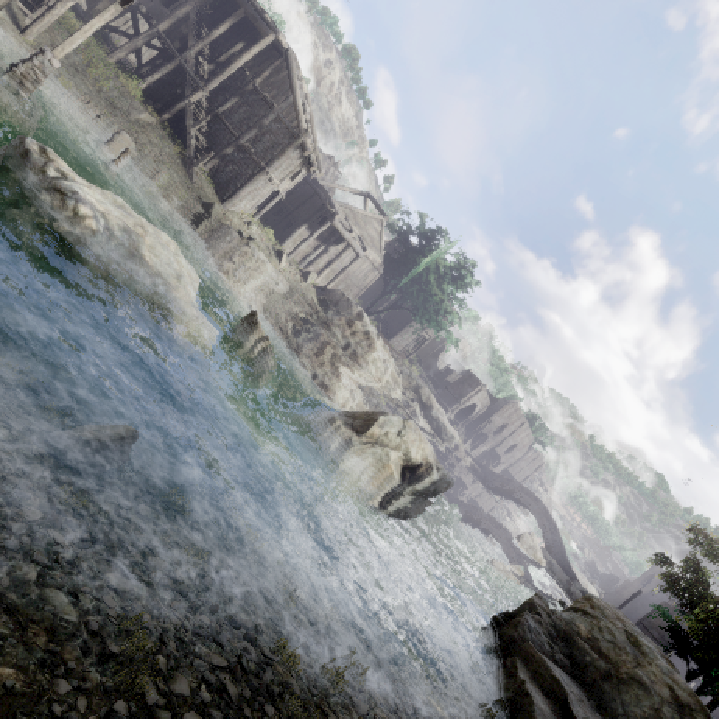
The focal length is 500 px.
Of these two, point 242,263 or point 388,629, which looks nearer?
point 388,629

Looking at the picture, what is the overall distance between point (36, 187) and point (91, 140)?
1132cm

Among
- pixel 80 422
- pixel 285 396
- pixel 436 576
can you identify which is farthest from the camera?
pixel 285 396

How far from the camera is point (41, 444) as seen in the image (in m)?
6.52

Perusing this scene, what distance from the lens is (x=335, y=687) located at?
6991 millimetres

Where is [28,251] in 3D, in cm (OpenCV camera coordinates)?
(-696, -232, 1061)

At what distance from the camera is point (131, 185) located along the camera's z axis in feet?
70.2

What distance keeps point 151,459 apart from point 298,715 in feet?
15.1

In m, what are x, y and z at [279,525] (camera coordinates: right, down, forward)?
(-1.73, 3.56, 11.10)

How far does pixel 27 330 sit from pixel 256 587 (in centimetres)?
583

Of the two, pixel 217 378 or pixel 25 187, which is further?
pixel 217 378

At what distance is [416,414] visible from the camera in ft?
145

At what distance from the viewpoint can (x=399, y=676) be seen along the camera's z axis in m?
9.24

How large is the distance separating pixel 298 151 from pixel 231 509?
88.6ft

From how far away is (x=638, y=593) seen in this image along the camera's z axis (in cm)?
4674

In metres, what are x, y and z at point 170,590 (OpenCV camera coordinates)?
(-2.18, 2.64, 5.98)

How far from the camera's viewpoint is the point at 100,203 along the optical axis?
12596 mm

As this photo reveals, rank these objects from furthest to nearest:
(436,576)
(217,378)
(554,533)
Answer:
(554,533) > (436,576) > (217,378)

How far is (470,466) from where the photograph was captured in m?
58.5

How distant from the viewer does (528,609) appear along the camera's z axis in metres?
16.8

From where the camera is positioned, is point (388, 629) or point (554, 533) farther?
point (554, 533)

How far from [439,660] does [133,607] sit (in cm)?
873

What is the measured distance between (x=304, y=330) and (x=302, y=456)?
15.4 metres
